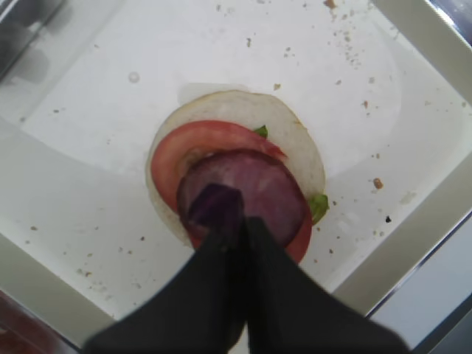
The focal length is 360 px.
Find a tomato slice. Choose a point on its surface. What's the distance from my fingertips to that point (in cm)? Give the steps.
Where the fingertips would meet: pixel (239, 243), depth ~ 12.1 cm
Tomato slice: pixel (199, 139), depth ~ 17.8 cm
Ahead = object depth - fingertip depth = 17.8 - 12.1 = 5.7 cm
Right of the fingertips ~ -2.0 cm
Down from the fingertips ~ -3.8 cm
Straight-line distance = sqrt(ahead**2 + right**2 + down**2) = sqrt(5.7**2 + (-2.0)**2 + (-3.8)**2) = 7.1 cm
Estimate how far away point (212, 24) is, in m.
0.19
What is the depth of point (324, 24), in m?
0.20
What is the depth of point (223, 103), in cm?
18.5
